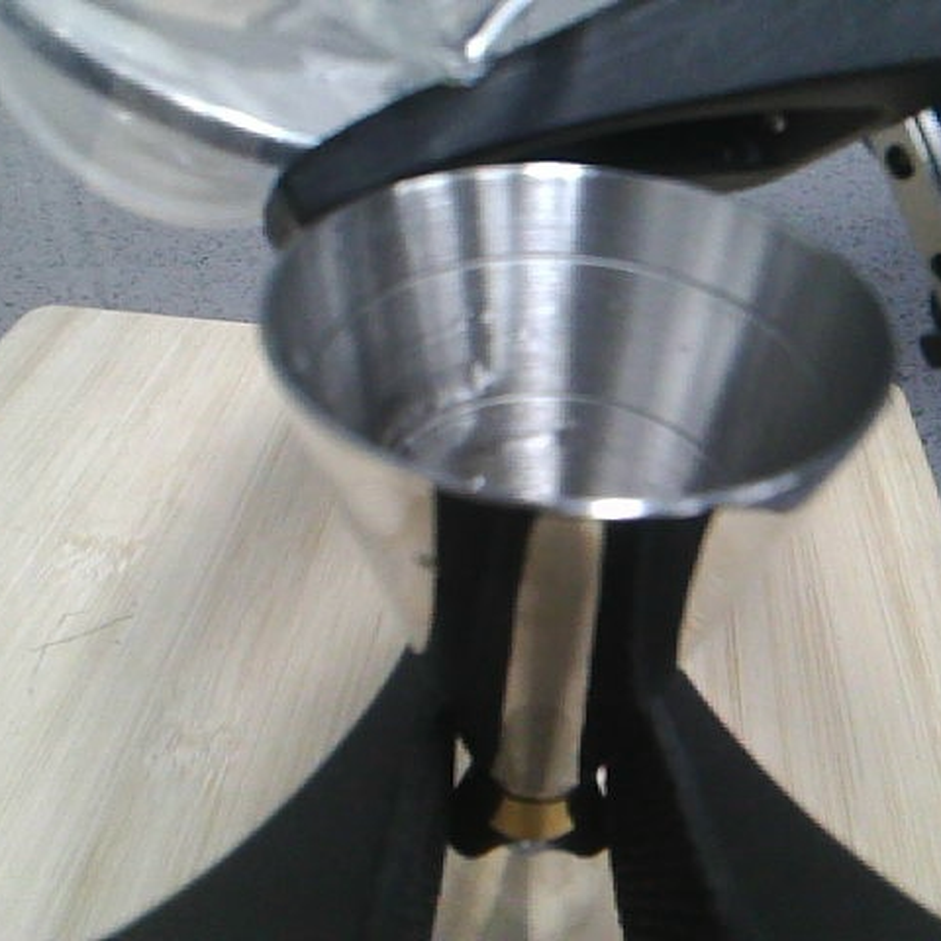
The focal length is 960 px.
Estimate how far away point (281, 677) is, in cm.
20.7
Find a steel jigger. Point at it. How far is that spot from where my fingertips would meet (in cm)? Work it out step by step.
Where the fingertips would meet: pixel (537, 706), depth ≈ 11.6 cm
Steel jigger: pixel (571, 381), depth ≈ 9.6 cm
Forward = object depth - fingertip depth = 9.6 - 11.6 = -2.0 cm
Right of the fingertips ≈ 0.3 cm
Down from the fingertips ≈ -3.8 cm
Total distance = √(forward² + right² + down²) = √((-2.0)² + 0.3² + (-3.8)²) = 4.3 cm
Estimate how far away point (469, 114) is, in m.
0.09
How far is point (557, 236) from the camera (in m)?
0.09
